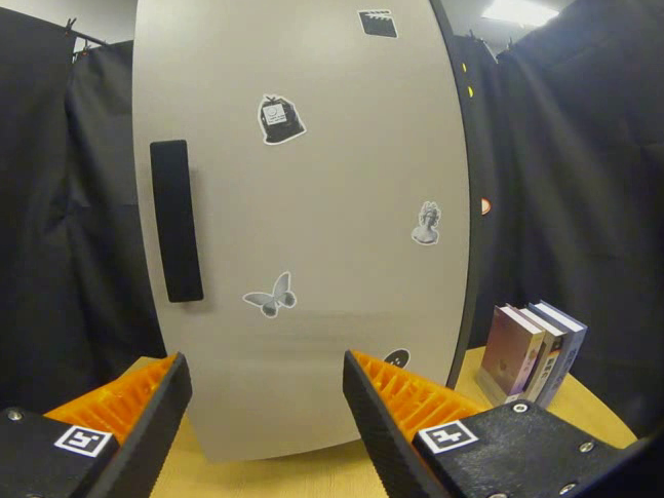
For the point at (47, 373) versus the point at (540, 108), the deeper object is the point at (540, 108).
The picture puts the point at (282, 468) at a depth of 0.452 m.
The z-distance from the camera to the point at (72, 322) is 0.766 m.
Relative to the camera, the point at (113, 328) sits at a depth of 0.833 m.
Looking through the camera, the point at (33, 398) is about 0.570 m away.
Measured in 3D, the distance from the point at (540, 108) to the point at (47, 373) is 1.931 m.
